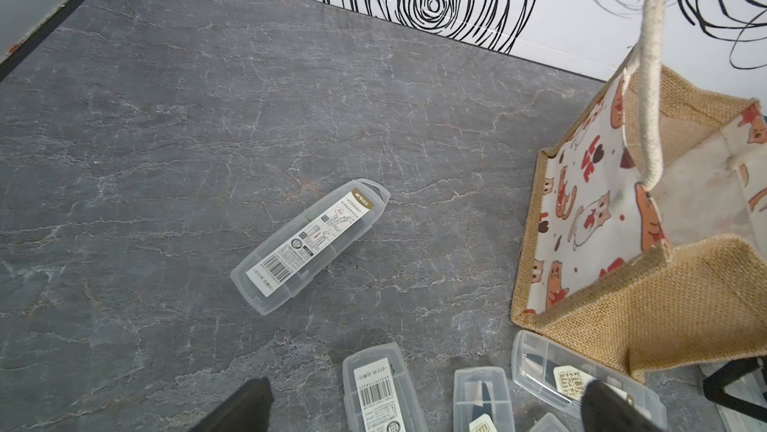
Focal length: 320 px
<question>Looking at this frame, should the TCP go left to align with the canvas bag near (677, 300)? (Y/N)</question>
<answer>N</answer>
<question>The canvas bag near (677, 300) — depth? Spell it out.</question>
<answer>Twenty-four centimetres</answer>
